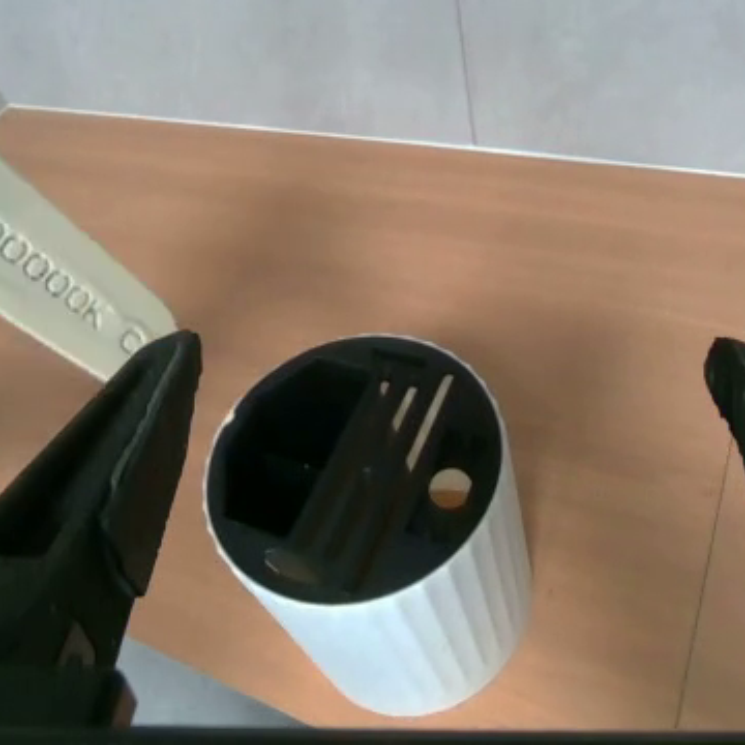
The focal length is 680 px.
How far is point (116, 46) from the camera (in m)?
0.90
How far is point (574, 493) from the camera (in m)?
0.51
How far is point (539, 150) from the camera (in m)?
0.77
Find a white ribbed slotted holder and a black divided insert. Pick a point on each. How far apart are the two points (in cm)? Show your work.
White ribbed slotted holder: pixel (408, 648), depth ≈ 32.4 cm
Black divided insert: pixel (359, 448), depth ≈ 32.6 cm
Offset across the image ≈ 10.0 cm
Depth offset = 32.6 − 32.4 = 0.2 cm
Distance = √(offset across the image² + depth offset²) = √(10.0² + 0.2²) = 10.0 cm
